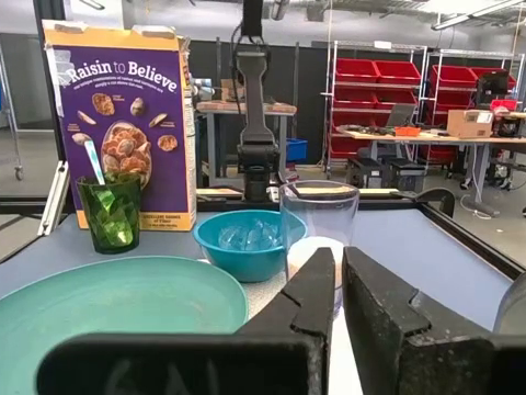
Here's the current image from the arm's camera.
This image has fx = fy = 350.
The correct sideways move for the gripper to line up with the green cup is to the left.
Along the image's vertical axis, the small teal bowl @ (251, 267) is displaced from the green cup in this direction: down.
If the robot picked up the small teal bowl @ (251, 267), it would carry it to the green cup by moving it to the left in the frame.
